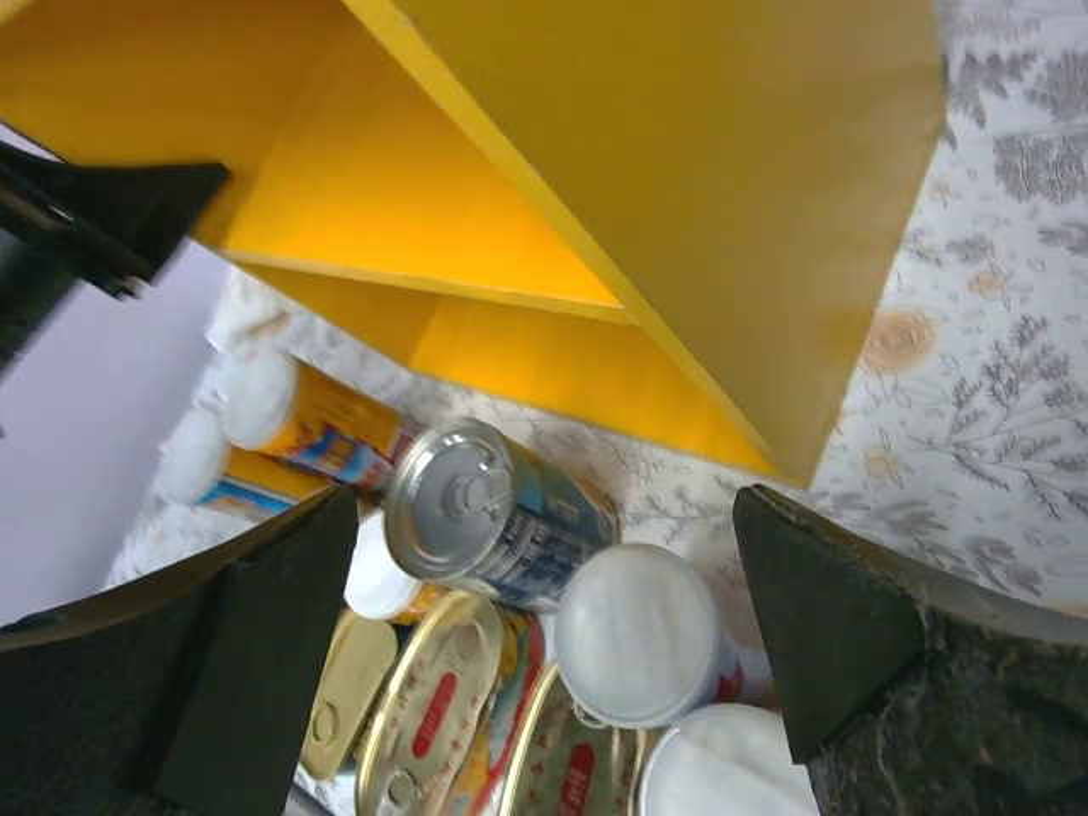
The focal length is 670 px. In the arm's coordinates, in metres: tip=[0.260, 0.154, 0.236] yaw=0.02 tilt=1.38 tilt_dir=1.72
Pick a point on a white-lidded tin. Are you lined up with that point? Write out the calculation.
White-lidded tin: pixel (638, 634)
Spot straight below the gripper: (811, 636)
Error right in the picture ≈ -0.033 m
Error up in the picture ≈ -0.012 m
Picture right, in the arm's axes = (cos(yaw), sin(yaw)) = (cos(0.02), sin(0.02)) = (1.000, 0.020)
Picture up, in the arm's axes = (-sin(yaw), cos(yaw)) = (-0.020, 1.000)
Move = error right × picture right + error up × picture up = -0.033 × (1.000, 0.020) + (-0.012) × (-0.020, 1.000) = (-0.033, -0.013) m
New position = tip + move = (0.260, 0.154) + (-0.033, -0.013) = (0.227, 0.141) m
Length of the move = √((-0.033)² + (-0.013)²) = 0.035 m
Lined up (within 0.02 m)? 0.035 ≥ 0.02, so no
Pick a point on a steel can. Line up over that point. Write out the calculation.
Steel can: pixel (495, 512)
Spot straight below the gripper: (811, 636)
Error right in the picture ≈ -0.111 m
Error up in the picture ≈ 0.052 m
Picture right, in the arm's axes = (cos(yaw), sin(yaw)) = (cos(0.02), sin(0.02)) = (1.000, 0.020)
Picture up, in the arm's axes = (-sin(yaw), cos(yaw)) = (-0.020, 1.000)
Move = error right × picture right + error up × picture up = -0.111 × (1.000, 0.020) + 0.052 × (-0.020, 1.000) = (-0.112, 0.050) m
New position = tip + move = (0.260, 0.154) + (-0.112, 0.050) = (0.148, 0.204) m
Length of the move = √((-0.112)² + 0.050²) = 0.123 m
Lined up already (within 0.02 m)? 0.123 ≥ 0.02, so no
